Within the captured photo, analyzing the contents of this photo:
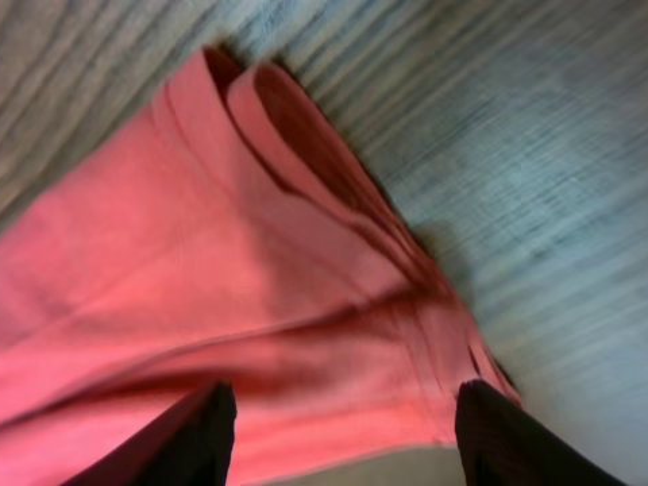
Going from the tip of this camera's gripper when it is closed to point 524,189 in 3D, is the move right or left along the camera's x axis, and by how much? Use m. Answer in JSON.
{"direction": "right", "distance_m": 0.050}

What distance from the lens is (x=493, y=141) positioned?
4.33 inches

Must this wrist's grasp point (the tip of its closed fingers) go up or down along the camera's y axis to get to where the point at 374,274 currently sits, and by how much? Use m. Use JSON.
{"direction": "up", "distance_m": 0.024}

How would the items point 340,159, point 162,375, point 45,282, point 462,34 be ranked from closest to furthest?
point 462,34
point 340,159
point 45,282
point 162,375

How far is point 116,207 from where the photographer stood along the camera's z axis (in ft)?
0.461

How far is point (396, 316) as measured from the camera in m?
0.150

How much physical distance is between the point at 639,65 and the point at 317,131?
7.6 cm

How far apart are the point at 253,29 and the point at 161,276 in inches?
3.49

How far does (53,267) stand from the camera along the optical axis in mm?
156

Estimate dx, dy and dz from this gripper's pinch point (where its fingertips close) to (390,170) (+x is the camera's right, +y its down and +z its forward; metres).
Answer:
(0.014, -0.054, 0.025)

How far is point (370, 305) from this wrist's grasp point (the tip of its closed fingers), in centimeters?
5.7

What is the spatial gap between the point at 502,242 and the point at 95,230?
0.423 ft

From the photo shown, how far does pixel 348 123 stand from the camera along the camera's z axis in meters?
0.113

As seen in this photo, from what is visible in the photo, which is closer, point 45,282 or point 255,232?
point 255,232

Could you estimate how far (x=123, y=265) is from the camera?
152 mm

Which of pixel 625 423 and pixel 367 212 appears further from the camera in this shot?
pixel 625 423

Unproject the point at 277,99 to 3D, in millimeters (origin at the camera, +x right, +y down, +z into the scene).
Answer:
(-12, -36, 111)

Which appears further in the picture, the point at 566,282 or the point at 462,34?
the point at 566,282

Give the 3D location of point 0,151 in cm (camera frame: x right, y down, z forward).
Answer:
(-9.6, -2.7, 13.4)

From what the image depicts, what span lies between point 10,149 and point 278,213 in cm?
8.1

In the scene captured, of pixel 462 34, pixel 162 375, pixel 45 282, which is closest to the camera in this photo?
pixel 462 34

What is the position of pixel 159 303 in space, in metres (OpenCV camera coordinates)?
(-0.059, 0.022, 0.160)

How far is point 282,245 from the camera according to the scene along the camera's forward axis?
0.139 meters

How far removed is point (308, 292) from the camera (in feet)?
0.489

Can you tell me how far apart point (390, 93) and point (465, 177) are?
0.101 feet

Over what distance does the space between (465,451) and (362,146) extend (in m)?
0.076

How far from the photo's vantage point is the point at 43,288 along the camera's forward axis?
162 millimetres
